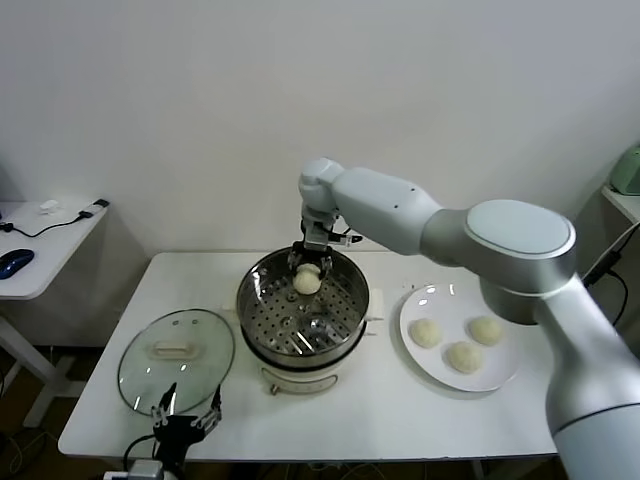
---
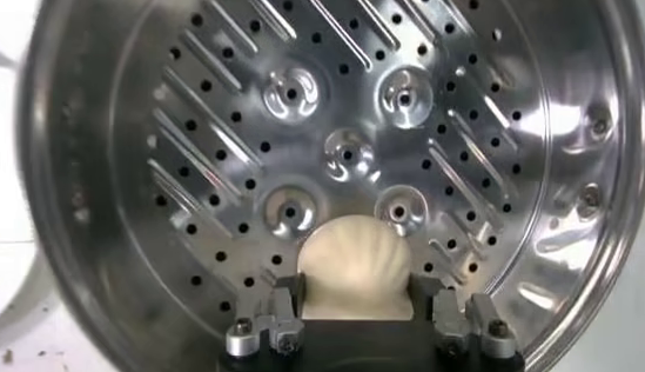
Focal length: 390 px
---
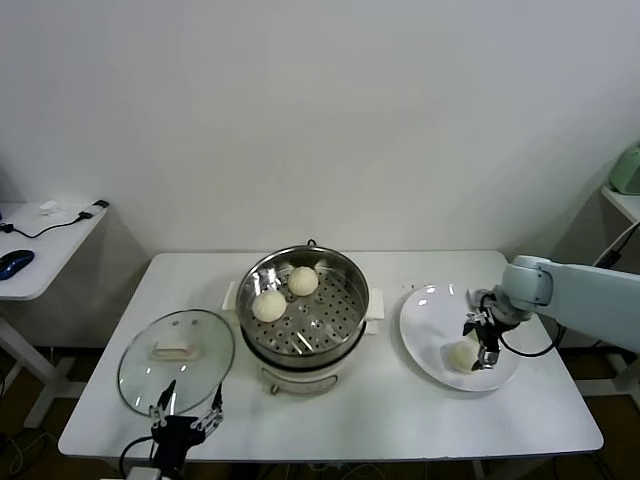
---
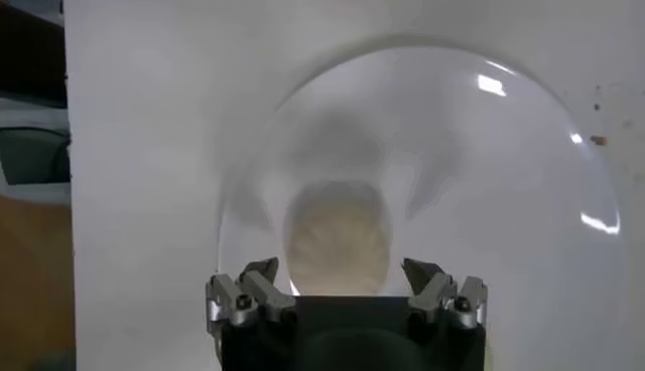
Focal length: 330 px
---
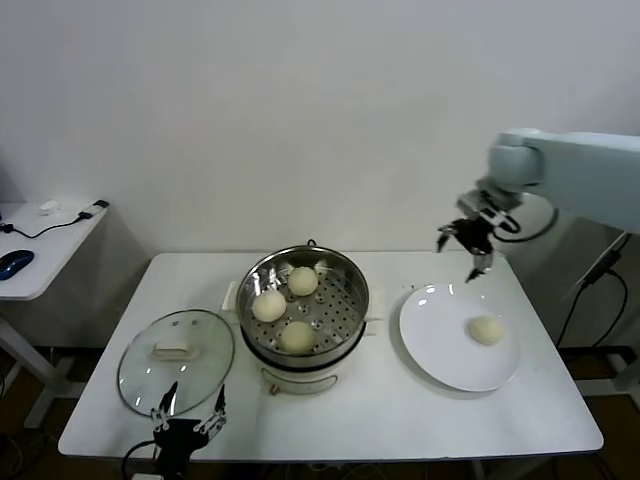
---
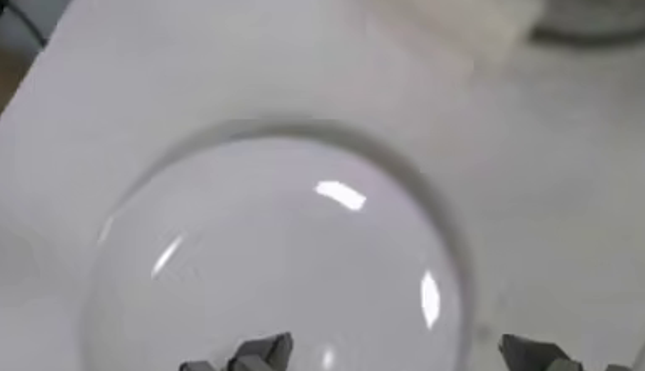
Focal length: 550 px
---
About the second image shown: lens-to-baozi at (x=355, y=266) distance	22cm
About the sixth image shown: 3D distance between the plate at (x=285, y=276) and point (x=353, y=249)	6cm
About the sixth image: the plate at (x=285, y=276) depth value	47cm
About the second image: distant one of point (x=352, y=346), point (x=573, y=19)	Point (x=573, y=19)
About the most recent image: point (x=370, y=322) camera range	47cm
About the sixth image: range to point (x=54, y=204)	46cm
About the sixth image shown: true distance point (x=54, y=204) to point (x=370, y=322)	28cm
